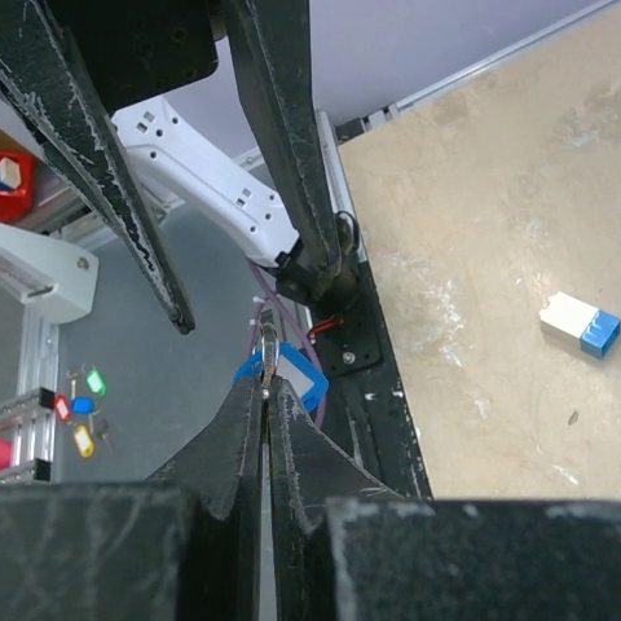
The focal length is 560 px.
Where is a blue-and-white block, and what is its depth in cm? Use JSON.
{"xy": [575, 322], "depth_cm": 50.0}
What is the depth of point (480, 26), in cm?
70.6
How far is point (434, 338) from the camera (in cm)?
59.4
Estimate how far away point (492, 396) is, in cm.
54.3
